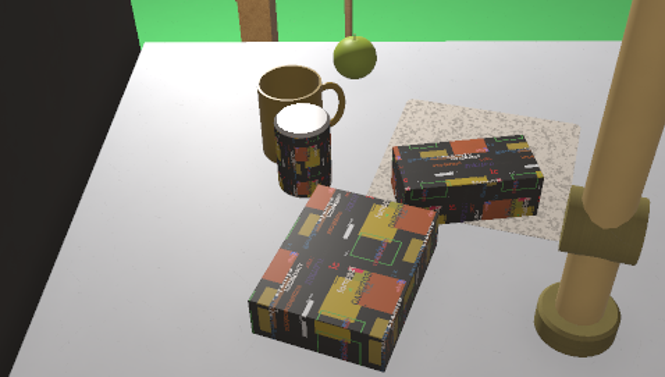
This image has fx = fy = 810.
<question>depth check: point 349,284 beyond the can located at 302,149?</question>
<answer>no</answer>
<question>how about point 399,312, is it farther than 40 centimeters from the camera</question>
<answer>yes</answer>
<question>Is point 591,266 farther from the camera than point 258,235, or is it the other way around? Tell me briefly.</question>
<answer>Of point 591,266 and point 258,235, the one sitting further away is point 258,235.</answer>
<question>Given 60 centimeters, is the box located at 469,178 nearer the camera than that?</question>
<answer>no</answer>
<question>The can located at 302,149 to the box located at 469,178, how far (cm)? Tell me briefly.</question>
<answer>Going straight from the can located at 302,149 to the box located at 469,178 covers 21.5 centimeters.</answer>
